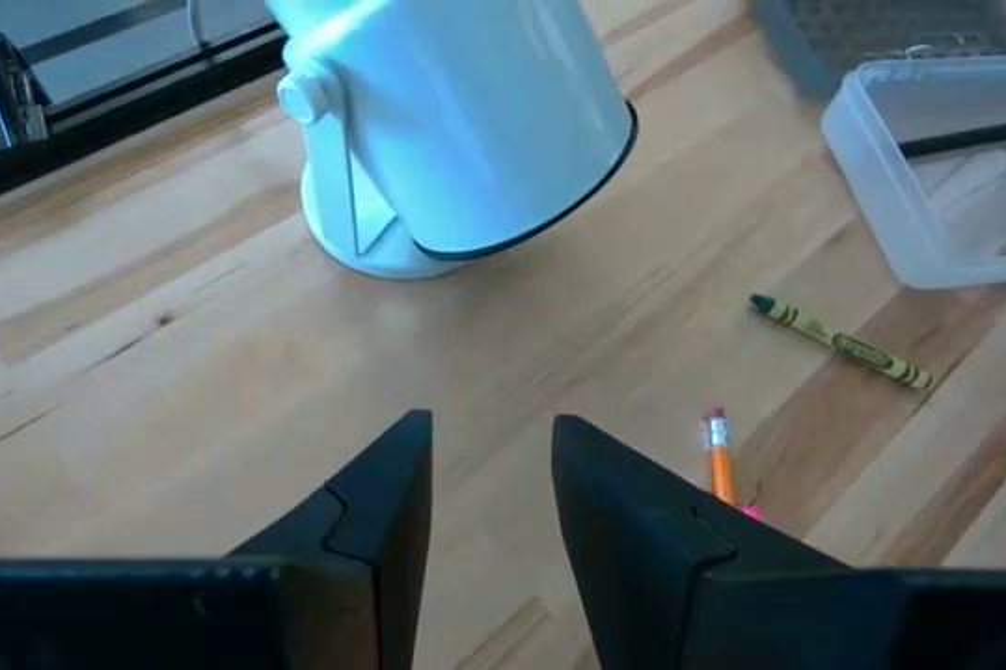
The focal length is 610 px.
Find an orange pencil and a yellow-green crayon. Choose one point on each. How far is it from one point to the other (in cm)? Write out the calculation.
Orange pencil: at (718, 425), depth ~ 27.2 cm
Yellow-green crayon: at (785, 313), depth ~ 30.2 cm
Difference across the image ~ 7.1 cm
Depth difference = 30.2 - 27.2 = 3.0 cm
Straight-line distance = sqrt(difference across the image**2 + depth difference**2) = sqrt(7.1**2 + 3.0**2) = 7.7 cm
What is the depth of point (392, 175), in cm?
22.2
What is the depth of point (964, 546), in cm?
25.8
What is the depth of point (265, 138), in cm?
33.2
